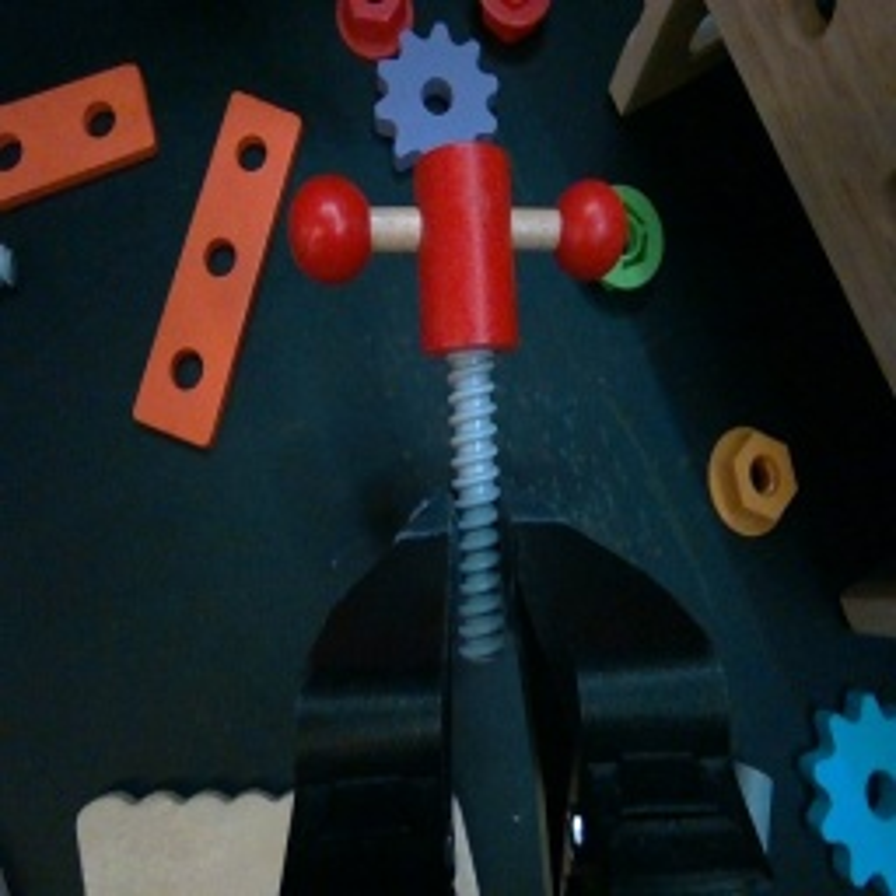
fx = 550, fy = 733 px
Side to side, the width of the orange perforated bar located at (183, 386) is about 29 mm.
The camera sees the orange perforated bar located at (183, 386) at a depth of 212 mm.
